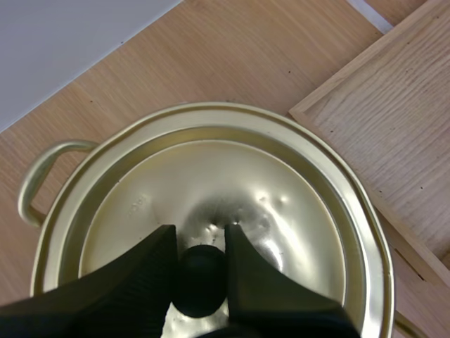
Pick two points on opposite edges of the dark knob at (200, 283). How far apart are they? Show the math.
Actual span ≈ 3.0 cm
Edge pixels: (196, 317), (205, 245)
Span in the image = √((205 − 196)² + (317 − 245)²) = 73 px
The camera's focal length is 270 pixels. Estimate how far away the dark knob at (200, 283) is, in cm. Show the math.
Distance = focal length × actual span ÷ span in the image = 270 × 3.0 ÷ 73 = 11.1 cm
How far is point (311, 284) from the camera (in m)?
0.135
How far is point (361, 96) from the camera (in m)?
0.219
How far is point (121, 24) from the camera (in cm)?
24.6
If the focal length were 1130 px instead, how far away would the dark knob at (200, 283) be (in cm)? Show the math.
Distance = focal length × actual span ÷ span in the image = 1130 × 3.0 ÷ 73 = 46.4 cm
